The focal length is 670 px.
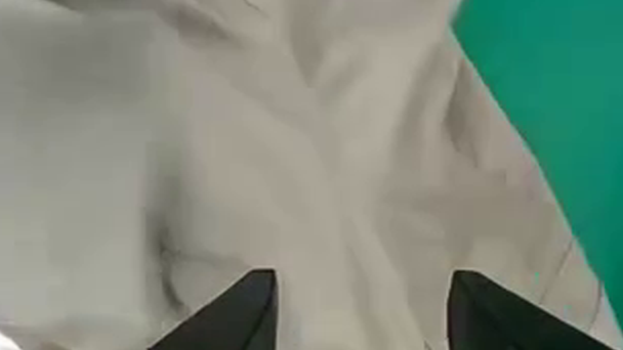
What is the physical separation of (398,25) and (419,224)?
12.3 centimetres

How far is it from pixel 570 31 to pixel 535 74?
4.3 cm

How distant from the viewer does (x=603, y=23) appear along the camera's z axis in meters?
0.492

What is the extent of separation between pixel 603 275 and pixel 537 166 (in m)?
0.110

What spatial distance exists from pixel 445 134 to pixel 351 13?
9.8cm

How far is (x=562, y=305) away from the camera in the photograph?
43.5cm

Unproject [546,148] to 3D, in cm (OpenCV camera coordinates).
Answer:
(16.5, -1.9, 47.6)

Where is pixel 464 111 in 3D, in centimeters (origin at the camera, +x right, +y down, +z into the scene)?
(9.9, -4.1, 43.7)

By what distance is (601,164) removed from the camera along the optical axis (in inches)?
19.31

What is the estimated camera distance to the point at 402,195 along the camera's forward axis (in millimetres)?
407

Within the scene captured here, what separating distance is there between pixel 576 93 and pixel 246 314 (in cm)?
45.1

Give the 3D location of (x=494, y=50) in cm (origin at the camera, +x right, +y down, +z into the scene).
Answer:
(12.6, -8.6, 46.4)

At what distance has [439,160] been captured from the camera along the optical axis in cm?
42.3

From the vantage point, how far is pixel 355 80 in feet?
1.311

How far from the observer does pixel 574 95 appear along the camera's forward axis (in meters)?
0.485

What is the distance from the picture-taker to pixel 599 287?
17.80 inches

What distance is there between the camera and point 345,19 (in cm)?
40.2
